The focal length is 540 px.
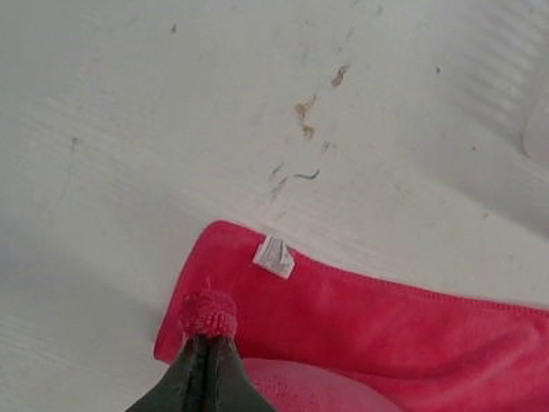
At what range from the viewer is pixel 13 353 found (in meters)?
0.298

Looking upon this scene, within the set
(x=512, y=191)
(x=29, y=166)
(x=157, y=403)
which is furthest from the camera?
(x=512, y=191)

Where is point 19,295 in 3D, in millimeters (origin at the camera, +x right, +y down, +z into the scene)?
(-149, 52, 301)

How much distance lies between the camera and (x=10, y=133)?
0.305 metres

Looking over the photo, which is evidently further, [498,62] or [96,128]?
[498,62]

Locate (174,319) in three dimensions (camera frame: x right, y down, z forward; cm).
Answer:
(-6.1, 6.9, 31.8)

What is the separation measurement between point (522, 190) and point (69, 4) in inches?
12.41

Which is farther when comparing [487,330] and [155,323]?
[487,330]

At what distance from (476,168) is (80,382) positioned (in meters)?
0.291

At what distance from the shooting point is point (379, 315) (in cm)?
34.8

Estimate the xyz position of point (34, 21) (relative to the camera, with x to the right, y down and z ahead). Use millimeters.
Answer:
(-140, -107, 312)

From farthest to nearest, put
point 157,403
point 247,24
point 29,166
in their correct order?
point 247,24
point 29,166
point 157,403

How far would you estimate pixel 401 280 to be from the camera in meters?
0.355

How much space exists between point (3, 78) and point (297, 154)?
7.07 inches

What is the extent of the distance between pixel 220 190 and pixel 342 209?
0.261 feet

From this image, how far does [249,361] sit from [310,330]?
44mm

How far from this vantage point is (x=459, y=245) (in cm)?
36.5

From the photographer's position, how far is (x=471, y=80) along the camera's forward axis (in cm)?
37.3

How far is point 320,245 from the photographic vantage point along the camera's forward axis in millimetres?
344

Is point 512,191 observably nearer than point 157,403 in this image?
No

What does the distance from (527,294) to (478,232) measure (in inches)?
2.27

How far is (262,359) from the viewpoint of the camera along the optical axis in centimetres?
32.7

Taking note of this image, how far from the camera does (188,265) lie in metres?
0.323
